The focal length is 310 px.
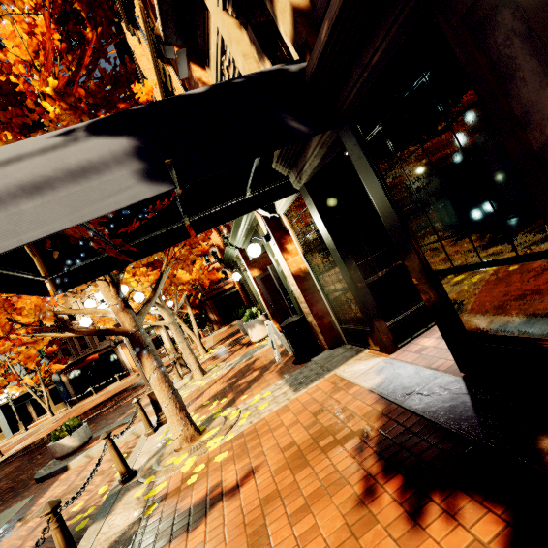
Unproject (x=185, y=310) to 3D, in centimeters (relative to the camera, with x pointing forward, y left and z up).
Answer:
(1674, 469, -191)

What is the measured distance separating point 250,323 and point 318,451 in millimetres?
8630

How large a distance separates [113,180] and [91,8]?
549cm

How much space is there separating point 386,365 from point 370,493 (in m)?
2.21

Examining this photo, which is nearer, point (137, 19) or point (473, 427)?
point (473, 427)

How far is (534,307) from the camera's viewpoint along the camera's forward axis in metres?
2.34

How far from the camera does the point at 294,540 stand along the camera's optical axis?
8.00ft

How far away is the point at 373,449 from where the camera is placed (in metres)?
2.97

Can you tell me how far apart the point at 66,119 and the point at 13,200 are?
232cm

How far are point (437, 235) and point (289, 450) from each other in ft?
9.53

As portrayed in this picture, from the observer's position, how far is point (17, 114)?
3969 millimetres

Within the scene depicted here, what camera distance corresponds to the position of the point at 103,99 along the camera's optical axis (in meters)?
6.39

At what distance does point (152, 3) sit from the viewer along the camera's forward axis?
21.0 feet

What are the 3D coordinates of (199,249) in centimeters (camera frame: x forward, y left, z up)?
(1667, 393, 134)

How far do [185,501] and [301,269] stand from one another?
4.28 m

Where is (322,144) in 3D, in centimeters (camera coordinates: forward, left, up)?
(373, -60, 159)

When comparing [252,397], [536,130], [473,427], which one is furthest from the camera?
[252,397]

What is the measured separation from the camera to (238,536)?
2783 mm

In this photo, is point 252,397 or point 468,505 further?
point 252,397

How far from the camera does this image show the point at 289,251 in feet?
21.6

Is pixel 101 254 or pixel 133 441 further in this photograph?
pixel 133 441

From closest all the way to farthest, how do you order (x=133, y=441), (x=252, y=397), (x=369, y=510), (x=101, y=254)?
(x=369, y=510)
(x=101, y=254)
(x=252, y=397)
(x=133, y=441)

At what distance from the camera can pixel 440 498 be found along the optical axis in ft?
7.05
